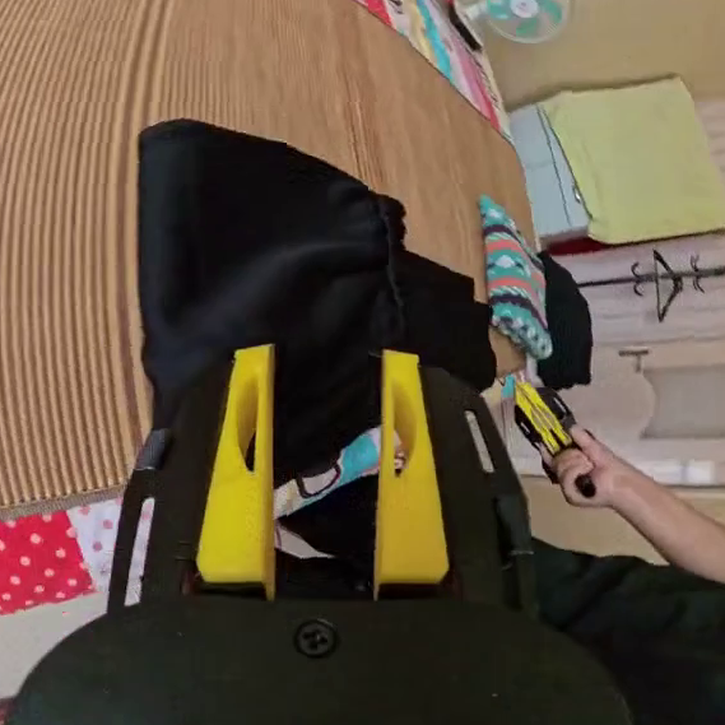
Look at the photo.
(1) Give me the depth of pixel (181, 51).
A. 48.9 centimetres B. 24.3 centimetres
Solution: B.
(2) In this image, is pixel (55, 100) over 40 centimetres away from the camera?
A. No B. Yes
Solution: A.
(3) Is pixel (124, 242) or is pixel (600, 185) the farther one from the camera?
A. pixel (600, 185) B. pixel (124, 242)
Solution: A.
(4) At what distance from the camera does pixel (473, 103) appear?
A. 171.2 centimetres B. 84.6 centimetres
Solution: B.
